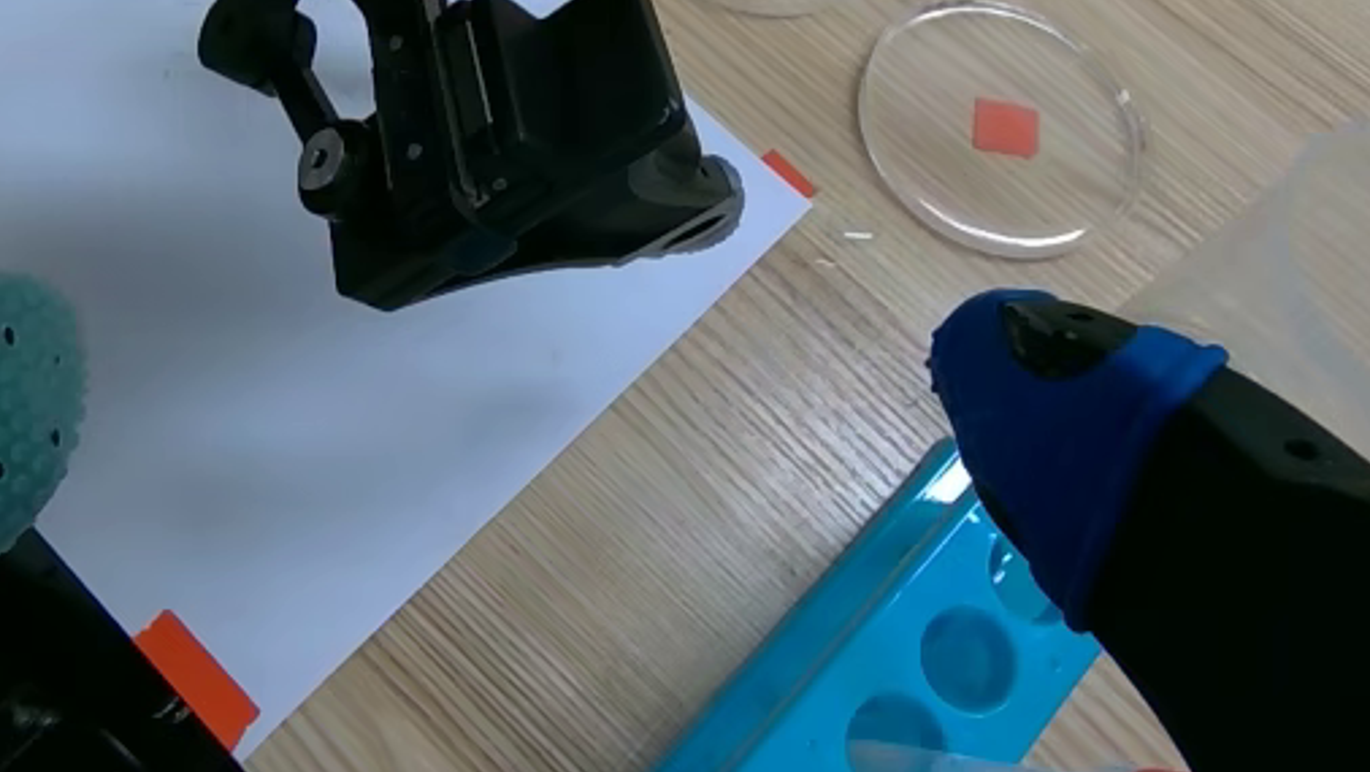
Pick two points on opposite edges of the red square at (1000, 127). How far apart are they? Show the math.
Physical size ≈ 2.2 cm
Endpoints: (972, 123), (1039, 134)
Apparent size = sqrt((1039 - 972)^2 + (134 - 123)^2) = 68 px
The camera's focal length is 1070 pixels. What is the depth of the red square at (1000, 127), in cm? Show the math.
Distance = focal length * physical size / apparent size = 1070 * 2.2 / 68 = 34.6 cm
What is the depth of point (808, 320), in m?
0.303
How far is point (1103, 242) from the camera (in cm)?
32.5
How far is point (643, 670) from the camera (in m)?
0.261
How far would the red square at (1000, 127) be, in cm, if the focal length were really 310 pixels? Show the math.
Distance = focal length * physical size / apparent size = 310 * 2.2 / 68 = 10.0 cm
